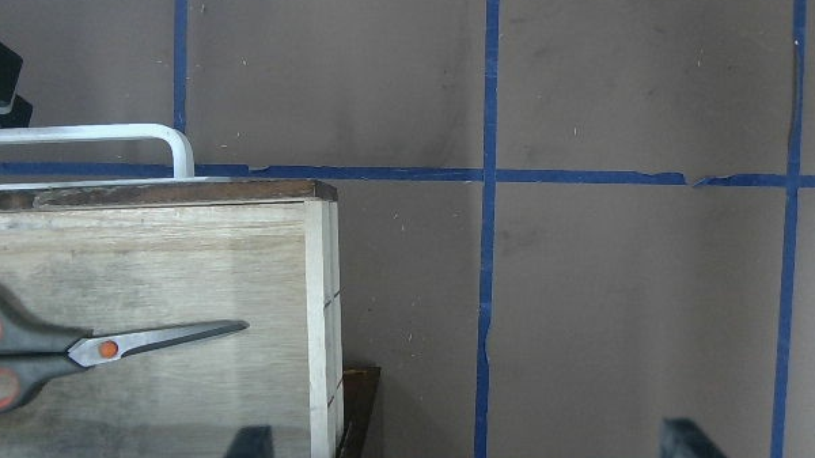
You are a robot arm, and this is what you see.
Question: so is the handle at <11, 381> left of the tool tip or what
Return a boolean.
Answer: true

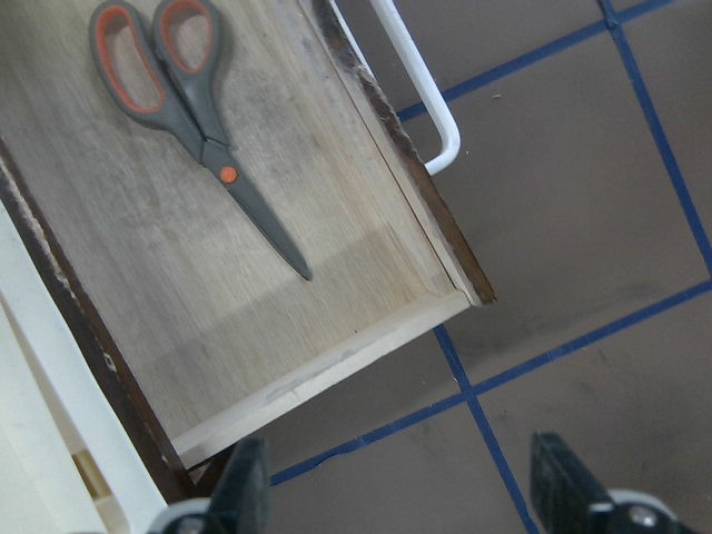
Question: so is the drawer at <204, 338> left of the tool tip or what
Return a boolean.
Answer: true

